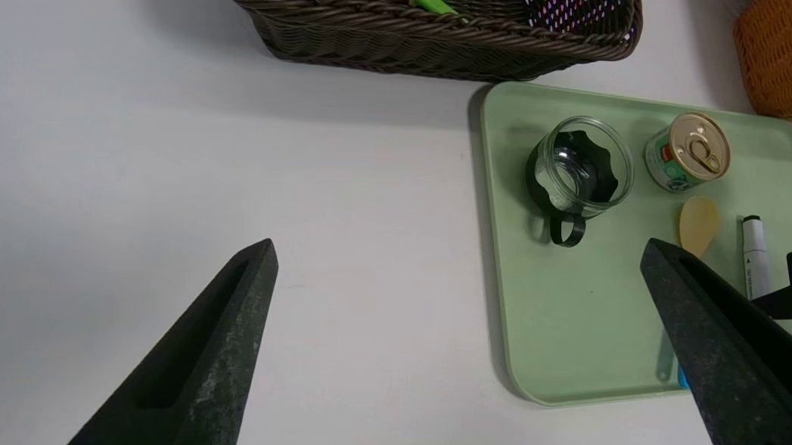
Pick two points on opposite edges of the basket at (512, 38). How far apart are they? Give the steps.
True size ≈ 26.5 cm
Opposite edges: (264, 40), (637, 40)
Size in pixels = 637 − 264 = 373 px
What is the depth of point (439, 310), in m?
0.359
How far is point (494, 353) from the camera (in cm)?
36.3
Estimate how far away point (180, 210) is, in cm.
32.4
